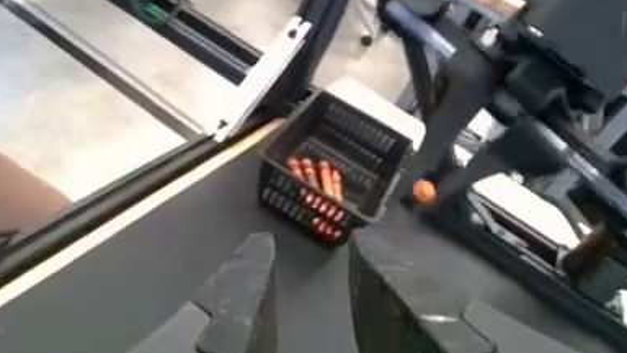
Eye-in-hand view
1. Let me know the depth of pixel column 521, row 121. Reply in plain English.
I'd estimate 272 mm.
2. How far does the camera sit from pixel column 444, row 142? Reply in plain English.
I'd estimate 283 mm.
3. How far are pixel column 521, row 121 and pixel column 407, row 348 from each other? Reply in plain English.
That's roughly 221 mm.
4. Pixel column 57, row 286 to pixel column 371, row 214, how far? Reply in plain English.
Looks like 248 mm.
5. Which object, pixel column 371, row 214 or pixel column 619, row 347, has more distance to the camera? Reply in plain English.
Pixel column 619, row 347.
